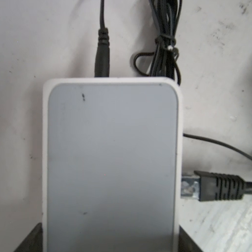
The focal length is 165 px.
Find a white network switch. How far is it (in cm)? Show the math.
Pixel: (111, 170)
Opposite edges: (42, 181), (180, 182)
Size in pixels = √((180 − 42)² + (182 − 181)²) = 138 px
Actual size ≈ 6.7 cm
Distance from the camera = focal length × actual size ÷ size in pixels = 165 × 6.7 ÷ 138 = 8.0 cm
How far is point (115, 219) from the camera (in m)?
0.080
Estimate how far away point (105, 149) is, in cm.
8.1
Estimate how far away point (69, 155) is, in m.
0.082
